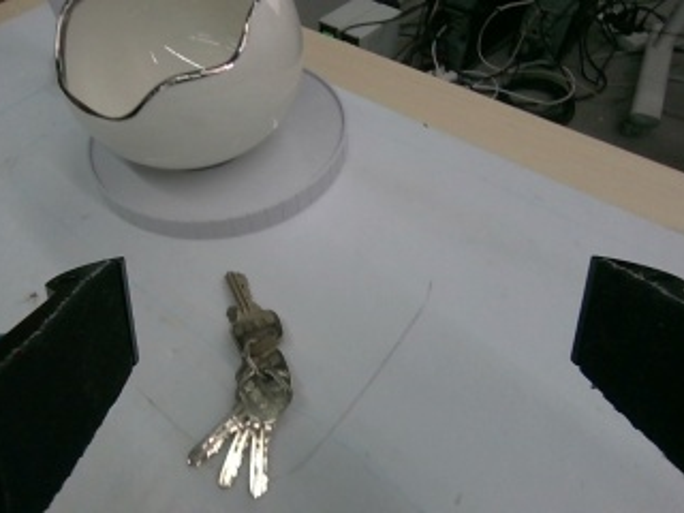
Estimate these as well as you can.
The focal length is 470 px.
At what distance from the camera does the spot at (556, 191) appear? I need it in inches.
11.2 in
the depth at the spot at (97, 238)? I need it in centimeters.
25.6 cm
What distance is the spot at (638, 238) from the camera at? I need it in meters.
0.263 m
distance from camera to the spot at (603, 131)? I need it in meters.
1.349 m
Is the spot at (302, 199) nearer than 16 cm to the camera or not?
no
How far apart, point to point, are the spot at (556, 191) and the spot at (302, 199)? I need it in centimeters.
15.0 cm
